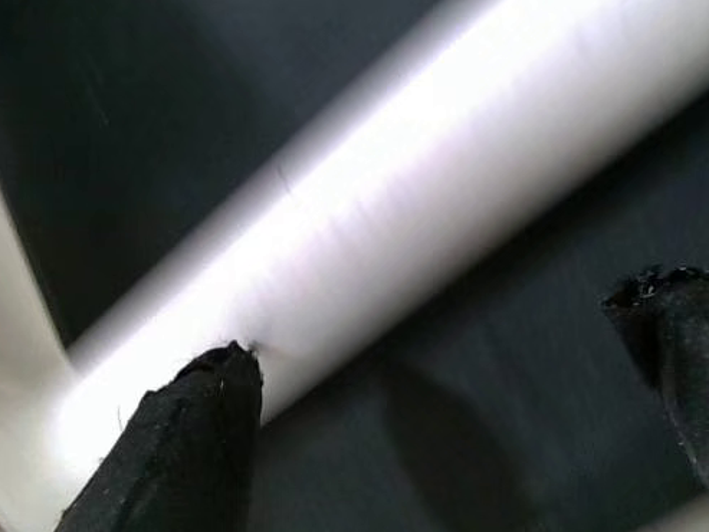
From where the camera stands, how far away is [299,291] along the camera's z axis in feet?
0.373

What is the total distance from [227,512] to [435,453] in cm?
6.5

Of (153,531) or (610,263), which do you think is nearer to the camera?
(153,531)

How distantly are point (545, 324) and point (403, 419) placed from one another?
40 millimetres

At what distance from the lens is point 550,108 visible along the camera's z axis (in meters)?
0.100

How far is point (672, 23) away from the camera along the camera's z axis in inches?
3.61

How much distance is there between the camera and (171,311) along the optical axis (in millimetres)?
121

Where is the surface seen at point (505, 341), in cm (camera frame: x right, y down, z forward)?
(3.3, 1.6, 12.5)

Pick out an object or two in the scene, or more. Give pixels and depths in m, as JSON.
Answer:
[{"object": "lowest leg", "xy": [473, 157], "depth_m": 0.104}]

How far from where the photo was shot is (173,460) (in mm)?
69

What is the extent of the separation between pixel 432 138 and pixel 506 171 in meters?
0.015

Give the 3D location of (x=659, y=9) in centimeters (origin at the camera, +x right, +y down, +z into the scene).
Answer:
(4.9, -4.1, 9.1)

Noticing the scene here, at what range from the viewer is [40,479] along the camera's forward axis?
13.5cm

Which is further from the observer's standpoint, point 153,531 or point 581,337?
point 581,337

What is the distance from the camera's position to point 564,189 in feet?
0.361

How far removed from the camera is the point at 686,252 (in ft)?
0.360

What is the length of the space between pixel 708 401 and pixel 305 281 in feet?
0.229
